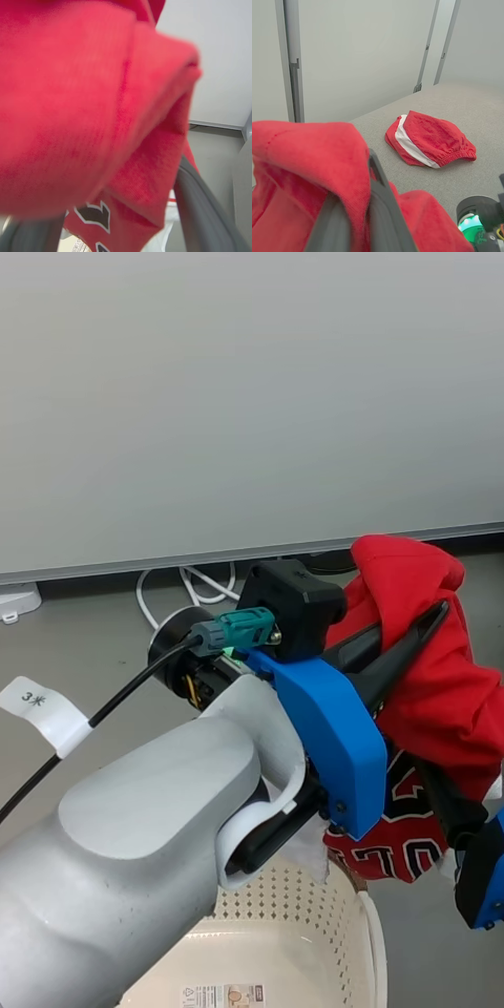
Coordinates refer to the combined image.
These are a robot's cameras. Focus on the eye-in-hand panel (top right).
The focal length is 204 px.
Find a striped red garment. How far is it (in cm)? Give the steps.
Position in the image: (431, 138)
Edges: (386, 130), (476, 156)
Apparent size = sqrt((476 - 386)**2 + (156 - 130)**2) = 94 px
True size ~ 22.8 cm
Depth = focal length * true size / apparent size = 204 * 22.8 / 94 = 49.5 cm
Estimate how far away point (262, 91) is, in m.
0.646
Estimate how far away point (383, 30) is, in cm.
99.4
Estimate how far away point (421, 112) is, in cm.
72.2
